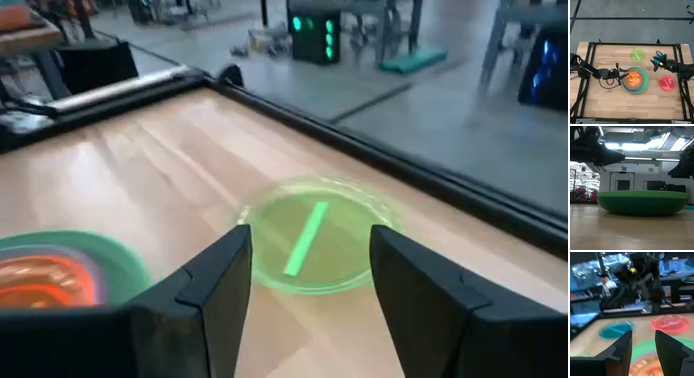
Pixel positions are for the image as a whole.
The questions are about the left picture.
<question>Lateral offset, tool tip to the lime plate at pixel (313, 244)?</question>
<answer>0.02 meters to the right</answer>
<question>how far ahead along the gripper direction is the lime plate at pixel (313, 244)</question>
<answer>approx. 0.17 meters</answer>
